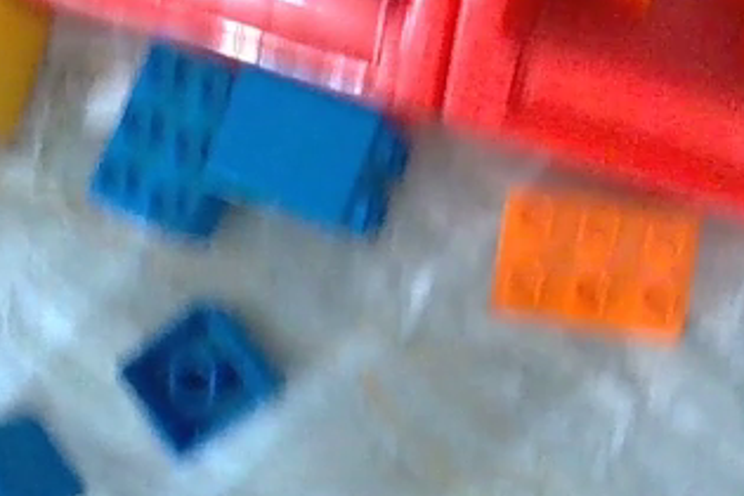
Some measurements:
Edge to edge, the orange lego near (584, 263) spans 3 cm.
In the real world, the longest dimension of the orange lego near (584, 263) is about 5 cm.
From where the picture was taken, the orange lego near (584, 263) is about 23 cm away.
